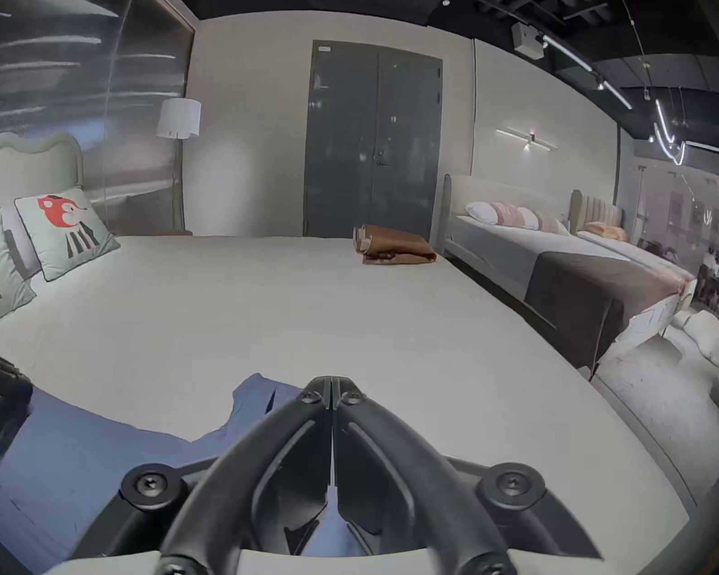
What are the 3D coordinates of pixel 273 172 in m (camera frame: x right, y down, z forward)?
(-0.857, -1.159, 2.340)

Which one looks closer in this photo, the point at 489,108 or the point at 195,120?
the point at 195,120

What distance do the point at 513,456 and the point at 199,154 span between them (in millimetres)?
3050

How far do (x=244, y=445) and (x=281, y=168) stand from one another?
8.850 ft

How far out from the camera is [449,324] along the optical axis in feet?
1.776

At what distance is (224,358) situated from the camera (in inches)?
14.65

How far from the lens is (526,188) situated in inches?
106.47

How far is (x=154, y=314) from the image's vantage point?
0.439 metres

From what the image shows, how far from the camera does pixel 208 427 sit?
0.828 feet

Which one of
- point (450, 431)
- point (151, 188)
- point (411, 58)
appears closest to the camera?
point (450, 431)

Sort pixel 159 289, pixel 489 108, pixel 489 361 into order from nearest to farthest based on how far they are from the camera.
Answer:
pixel 489 361
pixel 159 289
pixel 489 108

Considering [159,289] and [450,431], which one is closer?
[450,431]

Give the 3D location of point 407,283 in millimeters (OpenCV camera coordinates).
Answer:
(137, -9, 730)

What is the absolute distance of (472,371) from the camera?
40.4 centimetres

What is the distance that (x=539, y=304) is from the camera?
1393mm

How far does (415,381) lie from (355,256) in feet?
1.989

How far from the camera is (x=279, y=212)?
2.520m

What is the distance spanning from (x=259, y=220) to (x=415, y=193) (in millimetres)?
1711

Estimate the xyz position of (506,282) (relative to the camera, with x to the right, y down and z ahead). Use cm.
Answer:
(110.0, -2.0, 174.7)

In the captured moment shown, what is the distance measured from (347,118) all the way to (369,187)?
2.526ft

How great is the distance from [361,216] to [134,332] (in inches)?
99.39

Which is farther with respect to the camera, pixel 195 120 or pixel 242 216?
pixel 242 216

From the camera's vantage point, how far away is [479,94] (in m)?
2.255
